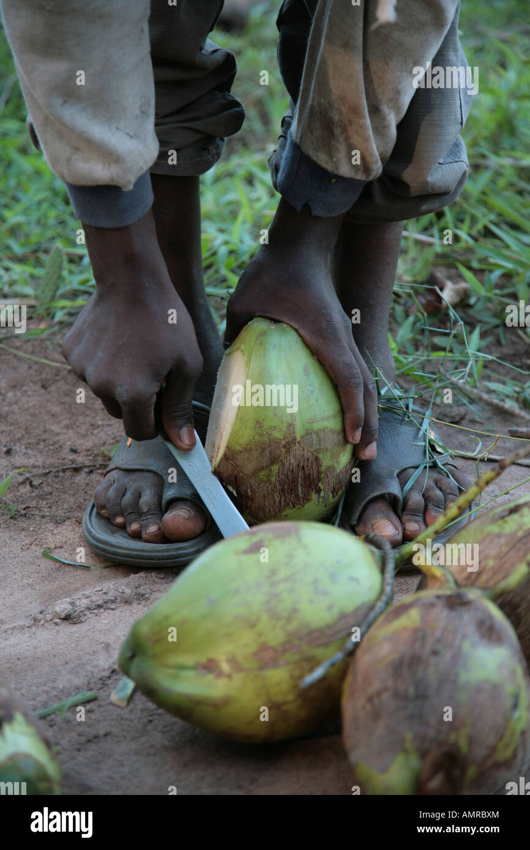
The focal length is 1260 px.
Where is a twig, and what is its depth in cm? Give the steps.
Location: (370, 616)
Edge pixels: (307, 687), (392, 549)
Span in pixels = √((392 - 307)² + (687 - 549)²) = 162 px
Actual span ≈ 11.9 cm
Distance = focal length × actual span / span in pixels = 1260 × 11.9 / 162 = 92.6 cm
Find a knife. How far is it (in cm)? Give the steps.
Location: (207, 486)
Edge pixels: (161, 426), (238, 533)
Span in pixels = √((238 - 161)² + (533 - 426)²) = 132 px
Actual span ≈ 12.6 cm
Distance = focal length × actual span / span in pixels = 1260 × 12.6 / 132 = 120.3 cm
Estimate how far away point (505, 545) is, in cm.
94.8
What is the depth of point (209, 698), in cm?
89.6
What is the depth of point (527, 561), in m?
0.929
